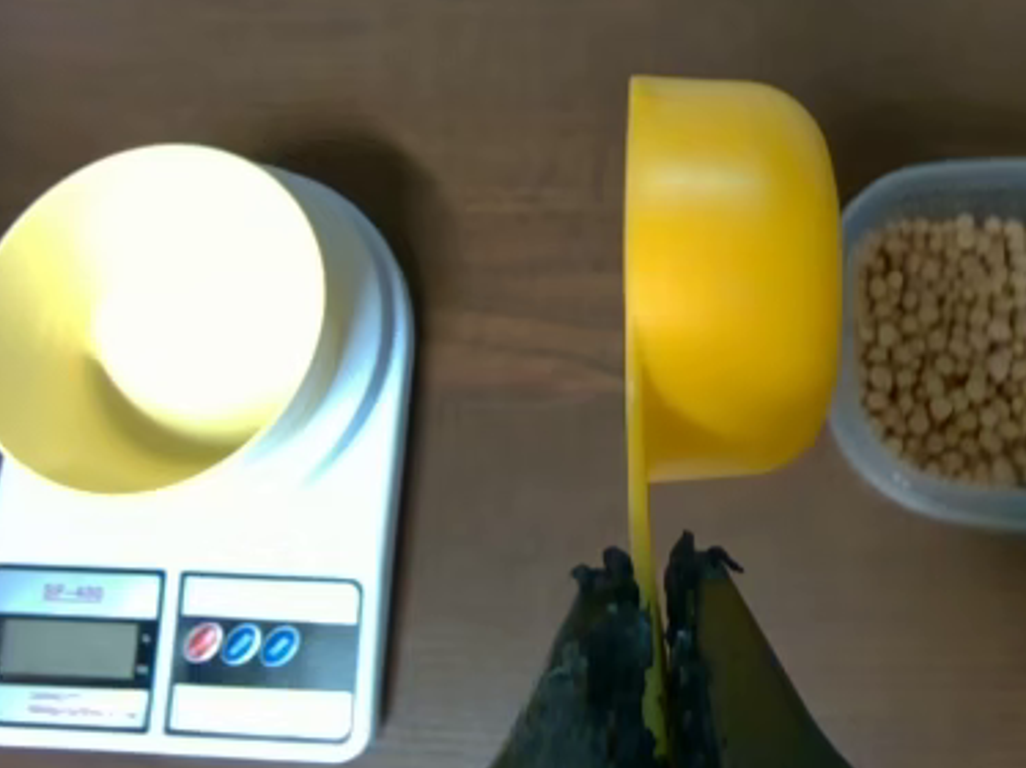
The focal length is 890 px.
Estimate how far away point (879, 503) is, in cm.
33.9
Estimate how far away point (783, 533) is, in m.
0.337
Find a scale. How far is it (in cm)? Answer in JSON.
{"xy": [174, 637], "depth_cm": 31.7}
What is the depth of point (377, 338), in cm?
33.1
